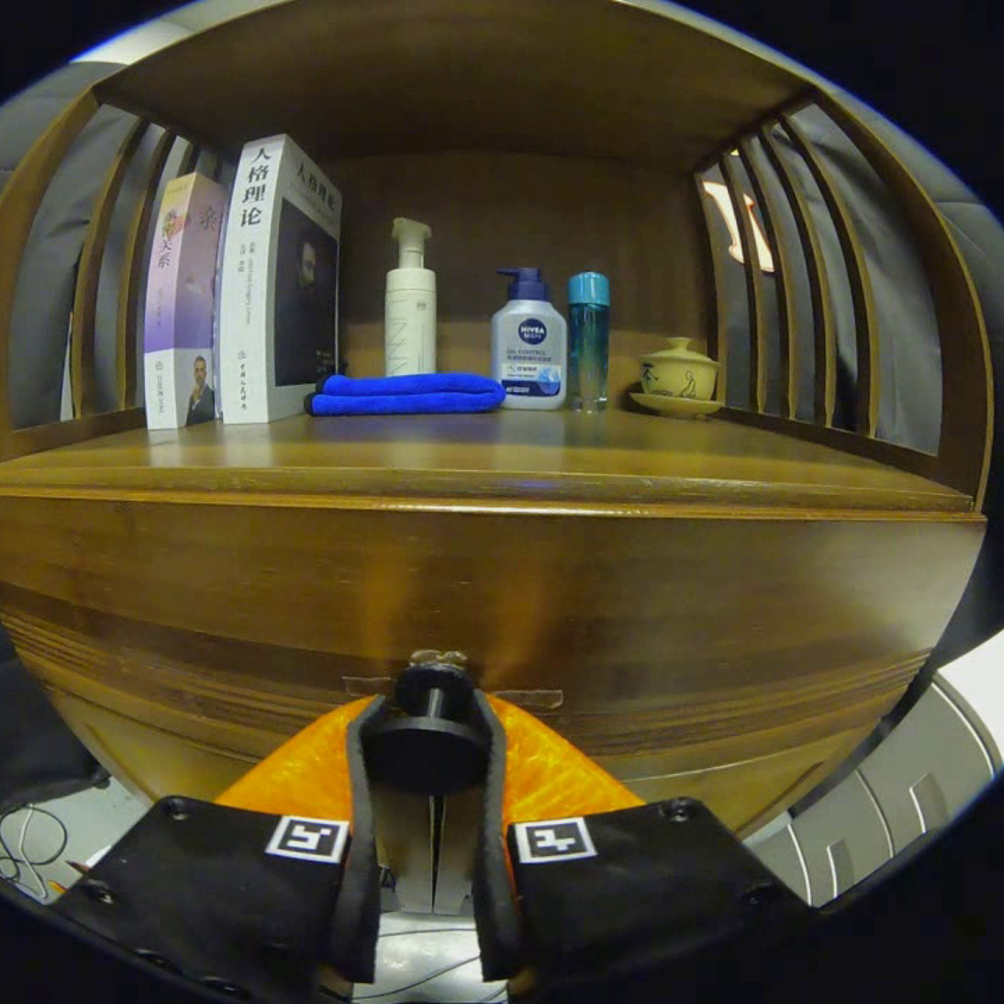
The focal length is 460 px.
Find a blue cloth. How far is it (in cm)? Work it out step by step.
Pixel: (431, 392)
Edge pixels: (310, 396), (503, 393)
Size in the image = √((503 − 310)² + (396 − 393)²) = 193 px
Actual size ≈ 13.2 cm
Depth = focal length × actual size / size in the image = 460 × 13.2 / 193 = 31.5 cm
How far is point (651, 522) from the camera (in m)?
0.125
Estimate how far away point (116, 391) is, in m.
0.271
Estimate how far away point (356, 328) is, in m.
0.421
